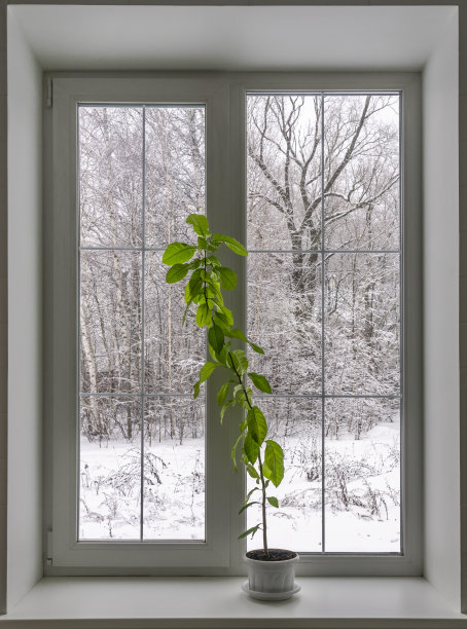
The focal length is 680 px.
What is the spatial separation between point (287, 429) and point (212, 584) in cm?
50

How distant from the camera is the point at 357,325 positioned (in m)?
2.09

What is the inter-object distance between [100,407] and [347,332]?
790 mm

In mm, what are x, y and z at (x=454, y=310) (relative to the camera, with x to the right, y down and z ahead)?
(577, -9, 1779)

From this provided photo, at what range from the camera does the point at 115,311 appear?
208cm

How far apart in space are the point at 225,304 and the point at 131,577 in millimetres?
869

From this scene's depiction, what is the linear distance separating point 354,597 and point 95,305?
112 cm

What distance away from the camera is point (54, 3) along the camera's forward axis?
171 cm

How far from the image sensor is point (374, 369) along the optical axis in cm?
209

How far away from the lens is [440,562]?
1886 millimetres

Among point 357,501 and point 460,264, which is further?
point 357,501

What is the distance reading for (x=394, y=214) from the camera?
211 cm

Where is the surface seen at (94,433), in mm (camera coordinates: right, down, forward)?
(-427, 364, 2084)

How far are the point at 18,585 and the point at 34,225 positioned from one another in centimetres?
99

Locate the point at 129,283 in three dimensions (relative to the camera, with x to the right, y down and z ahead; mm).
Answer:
(-320, -96, 2088)

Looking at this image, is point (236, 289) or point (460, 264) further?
point (236, 289)

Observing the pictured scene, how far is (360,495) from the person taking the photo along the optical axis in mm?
2076

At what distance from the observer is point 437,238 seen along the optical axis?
192 cm

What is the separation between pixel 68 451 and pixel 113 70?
1.17 metres

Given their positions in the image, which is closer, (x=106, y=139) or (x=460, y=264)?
(x=460, y=264)

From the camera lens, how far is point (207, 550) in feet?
6.72
